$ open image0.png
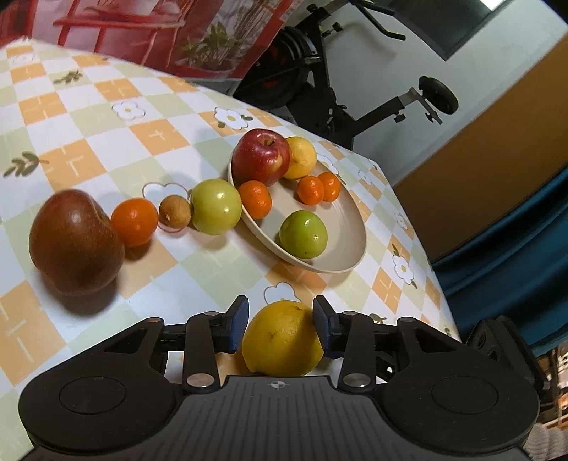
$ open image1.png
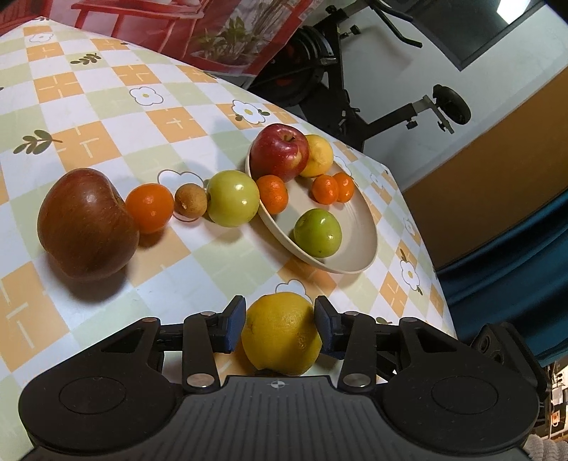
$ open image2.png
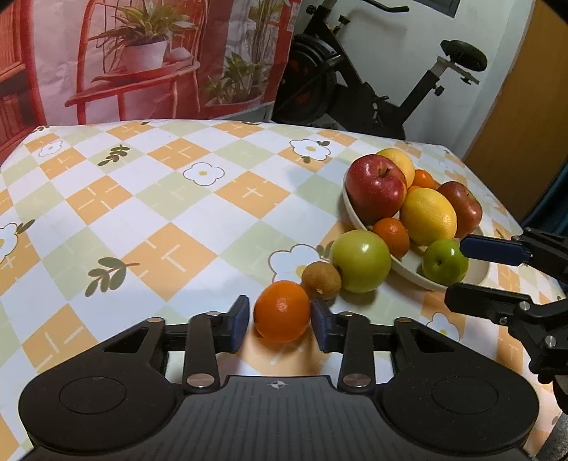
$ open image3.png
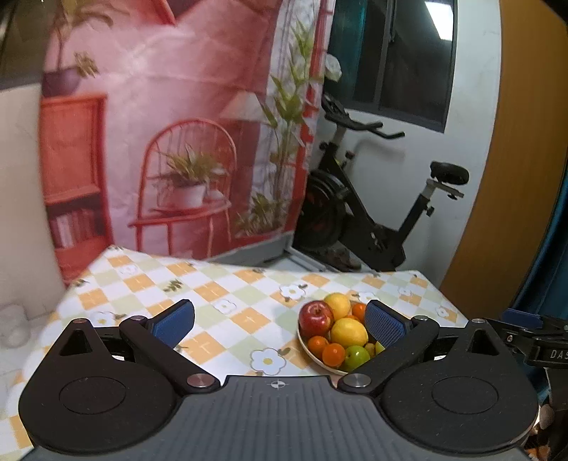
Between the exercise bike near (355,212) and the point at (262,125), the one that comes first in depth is the point at (262,125).
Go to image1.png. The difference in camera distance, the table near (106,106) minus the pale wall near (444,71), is -0.741 m.
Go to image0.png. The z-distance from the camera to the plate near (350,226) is 0.348 m.
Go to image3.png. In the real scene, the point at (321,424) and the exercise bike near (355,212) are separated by 1.416 m, point to point.
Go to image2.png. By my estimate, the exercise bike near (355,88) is 1.027 m from the camera.
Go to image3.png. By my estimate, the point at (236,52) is 0.796 m from the camera.
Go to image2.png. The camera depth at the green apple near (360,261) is 0.176 m.
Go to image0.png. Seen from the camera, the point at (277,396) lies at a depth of 0.057 m.
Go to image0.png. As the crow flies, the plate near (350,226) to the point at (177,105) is 0.286 m.
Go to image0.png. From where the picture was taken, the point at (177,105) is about 0.306 m away.
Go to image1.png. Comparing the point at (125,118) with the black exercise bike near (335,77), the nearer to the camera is the point at (125,118).
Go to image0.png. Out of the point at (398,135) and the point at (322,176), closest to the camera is the point at (322,176).
